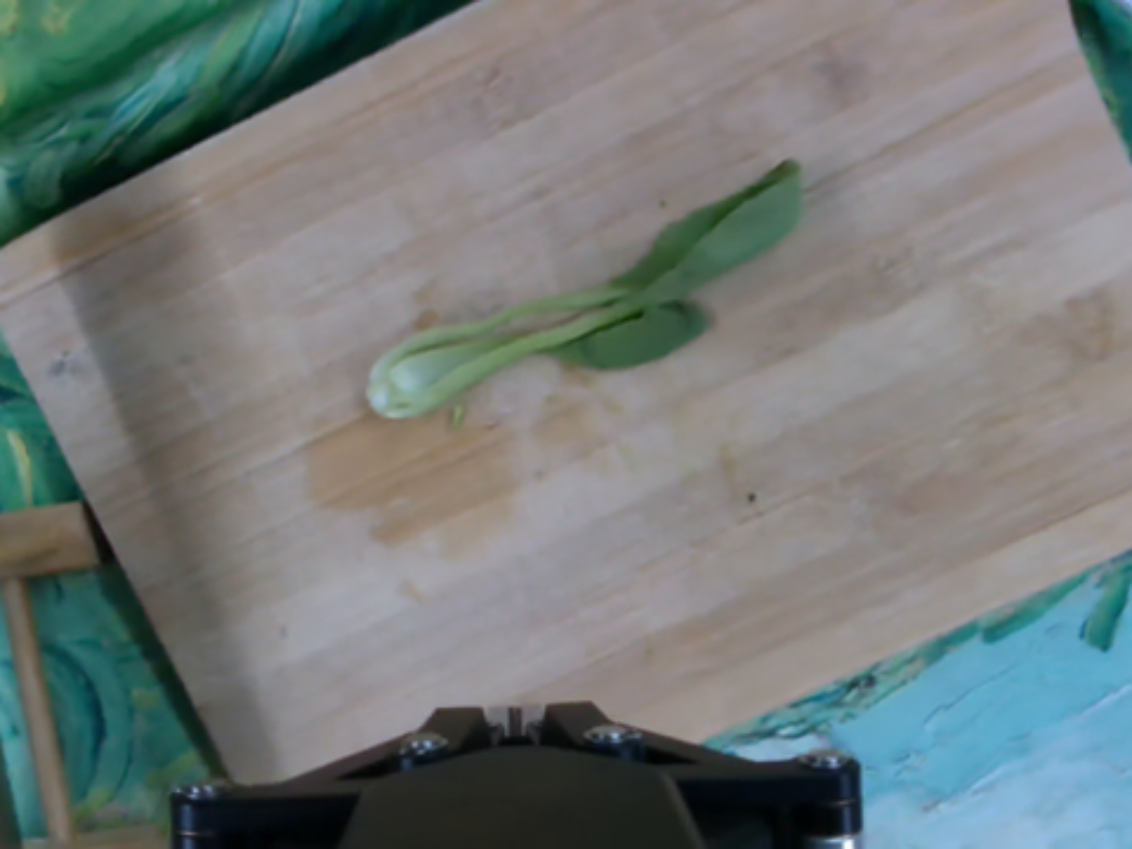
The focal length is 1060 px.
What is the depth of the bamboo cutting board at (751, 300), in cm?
32.0
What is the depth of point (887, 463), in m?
0.322
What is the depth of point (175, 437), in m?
0.333
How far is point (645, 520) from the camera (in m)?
0.327
